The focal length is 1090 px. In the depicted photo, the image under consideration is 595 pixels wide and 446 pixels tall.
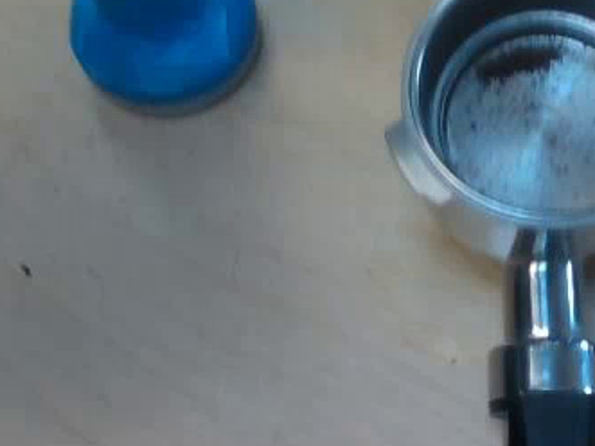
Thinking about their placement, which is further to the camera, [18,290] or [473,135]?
[18,290]

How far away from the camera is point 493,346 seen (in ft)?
0.874

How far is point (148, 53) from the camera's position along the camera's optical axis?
29.4 cm

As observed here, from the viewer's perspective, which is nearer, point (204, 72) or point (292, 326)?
point (292, 326)

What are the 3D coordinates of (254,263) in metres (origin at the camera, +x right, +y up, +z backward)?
(-0.011, -0.010, -0.285)

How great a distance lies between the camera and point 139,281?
287 mm

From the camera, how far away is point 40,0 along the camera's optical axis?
0.328m

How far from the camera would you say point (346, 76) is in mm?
304

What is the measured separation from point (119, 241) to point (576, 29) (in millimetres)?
128

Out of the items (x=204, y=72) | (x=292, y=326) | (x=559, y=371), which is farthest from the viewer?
(x=204, y=72)

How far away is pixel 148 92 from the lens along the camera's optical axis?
11.71 inches

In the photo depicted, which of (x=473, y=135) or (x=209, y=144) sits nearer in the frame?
(x=473, y=135)

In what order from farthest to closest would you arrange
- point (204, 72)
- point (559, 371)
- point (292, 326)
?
1. point (204, 72)
2. point (292, 326)
3. point (559, 371)

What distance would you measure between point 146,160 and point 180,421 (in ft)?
0.241

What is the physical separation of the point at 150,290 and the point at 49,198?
39 millimetres

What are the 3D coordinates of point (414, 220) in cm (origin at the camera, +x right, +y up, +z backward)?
(3.0, 0.1, -28.4)

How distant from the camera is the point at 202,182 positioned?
29.7 cm

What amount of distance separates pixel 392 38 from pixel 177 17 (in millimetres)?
60

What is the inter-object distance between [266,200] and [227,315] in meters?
0.033

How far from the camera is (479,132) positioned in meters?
0.240

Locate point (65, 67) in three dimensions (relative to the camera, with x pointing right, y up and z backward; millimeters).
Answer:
(-64, 43, -317)

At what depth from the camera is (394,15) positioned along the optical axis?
1.018 feet

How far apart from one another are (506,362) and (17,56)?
17.0cm
